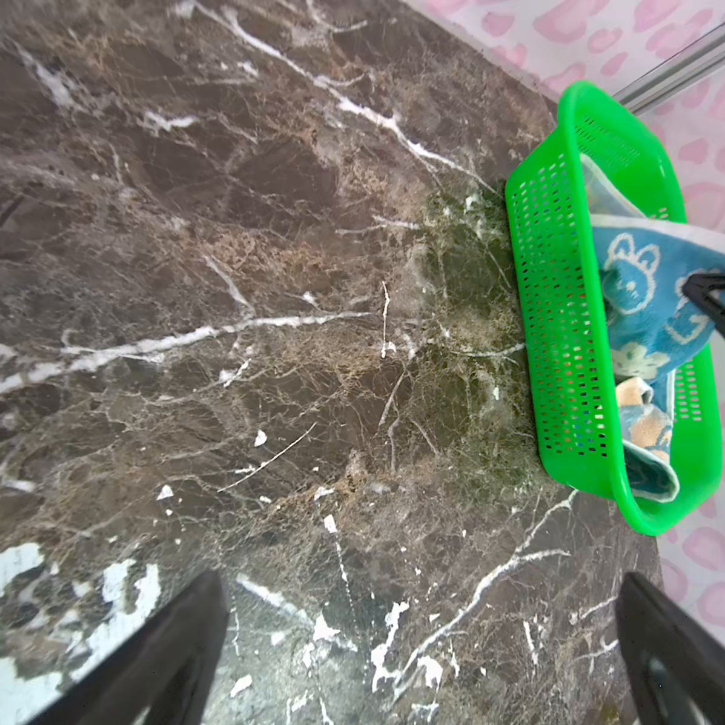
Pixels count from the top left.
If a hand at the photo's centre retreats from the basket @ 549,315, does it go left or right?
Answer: left
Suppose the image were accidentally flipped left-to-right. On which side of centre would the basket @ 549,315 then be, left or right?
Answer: left
